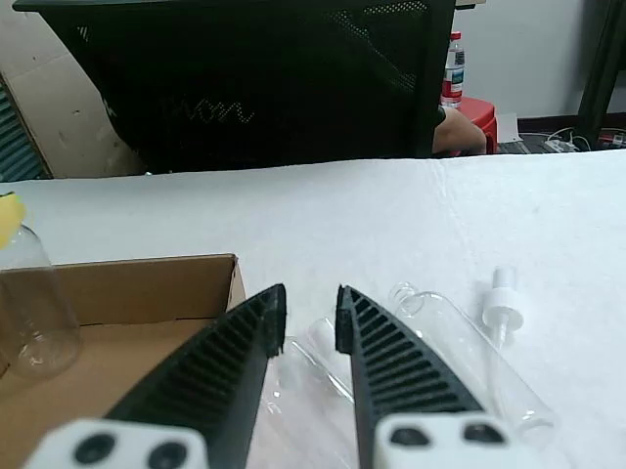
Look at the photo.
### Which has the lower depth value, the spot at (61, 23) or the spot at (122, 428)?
The spot at (122, 428).

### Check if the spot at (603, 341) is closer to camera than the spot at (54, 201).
Yep.

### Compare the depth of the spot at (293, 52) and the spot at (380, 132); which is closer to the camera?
The spot at (293, 52).

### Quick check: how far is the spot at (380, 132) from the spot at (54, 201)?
40.3 centimeters.

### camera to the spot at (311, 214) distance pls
40.0 centimeters.

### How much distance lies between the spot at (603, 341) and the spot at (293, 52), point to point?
41.5 centimeters.

